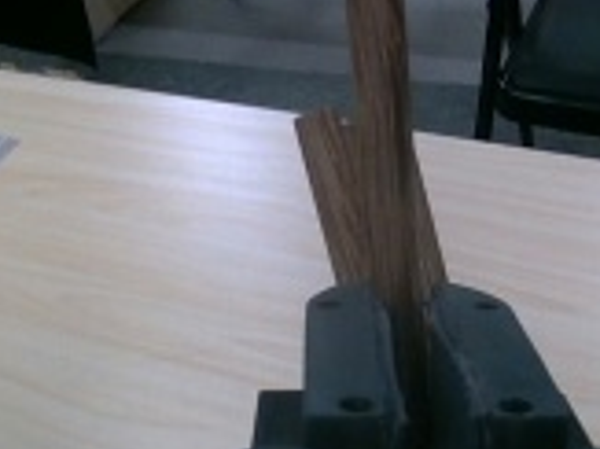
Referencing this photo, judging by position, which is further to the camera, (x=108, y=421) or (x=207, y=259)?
(x=207, y=259)

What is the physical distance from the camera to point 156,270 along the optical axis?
0.411 m

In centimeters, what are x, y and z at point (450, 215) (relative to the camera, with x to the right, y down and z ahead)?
(7.9, -0.4, 41.5)

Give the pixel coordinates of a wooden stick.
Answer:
(380, 101)

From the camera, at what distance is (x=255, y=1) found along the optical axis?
6.906 feet

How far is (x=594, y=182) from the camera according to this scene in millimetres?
420

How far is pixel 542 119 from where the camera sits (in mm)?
930

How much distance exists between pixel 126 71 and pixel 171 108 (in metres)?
1.459

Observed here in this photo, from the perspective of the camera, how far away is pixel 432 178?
0.439 m

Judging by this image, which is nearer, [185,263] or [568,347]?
[568,347]

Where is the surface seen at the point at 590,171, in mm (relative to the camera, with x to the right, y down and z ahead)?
(156, -28, 427)

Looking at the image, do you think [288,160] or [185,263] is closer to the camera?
[185,263]

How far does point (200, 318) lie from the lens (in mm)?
381

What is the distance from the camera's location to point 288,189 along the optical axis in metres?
0.446

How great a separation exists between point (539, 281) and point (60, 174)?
0.928ft

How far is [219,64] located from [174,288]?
1.551 meters

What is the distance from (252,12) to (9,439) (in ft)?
6.004

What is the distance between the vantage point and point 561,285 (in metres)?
0.368
